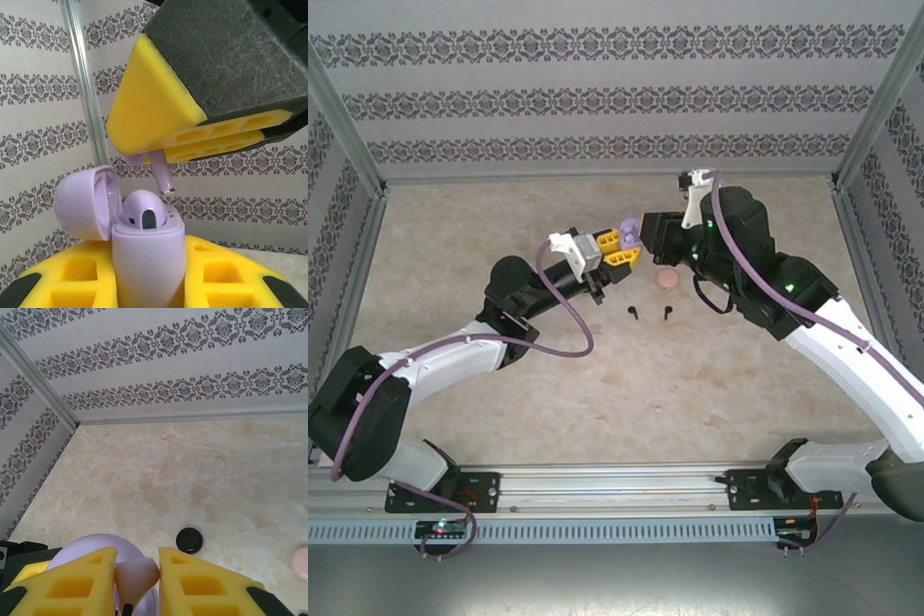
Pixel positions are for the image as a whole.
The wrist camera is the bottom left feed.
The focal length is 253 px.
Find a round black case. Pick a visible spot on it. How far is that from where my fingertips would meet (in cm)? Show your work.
Where the fingertips would meet: pixel (137, 559), depth ≈ 9.3 cm
Round black case: pixel (189, 540), depth ≈ 45.4 cm
Forward = object depth - fingertip depth = 45.4 - 9.3 = 36.1 cm
Right of the fingertips ≈ 9.6 cm
Down from the fingertips ≈ 10.0 cm
Total distance = √(forward² + right² + down²) = √(36.1² + 9.6² + 10.0²) = 38.7 cm
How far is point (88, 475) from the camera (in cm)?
70.6
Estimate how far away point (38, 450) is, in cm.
83.6
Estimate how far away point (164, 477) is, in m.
0.587
